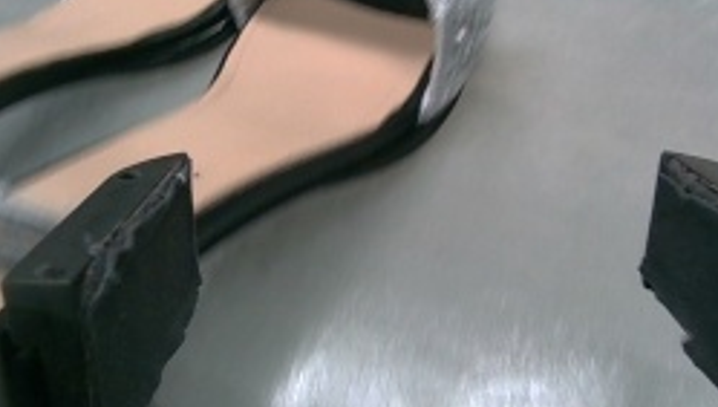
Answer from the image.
distance from camera to the spot at pixel (514, 134):
17.3 cm.
measured depth of the spot at pixel (615, 189):
15.4 cm.
larger camera distance the spot at pixel (707, 50) or the spot at pixel (500, 339):
The spot at pixel (707, 50).
camera-to-spot at pixel (235, 382) distance:
15.2 cm.
the spot at pixel (281, 238) → the spot at pixel (615, 189) length:
8.8 cm.
the spot at pixel (569, 243) distance from lens:
14.9 cm.
the spot at pixel (281, 238) camera depth:
17.3 cm.
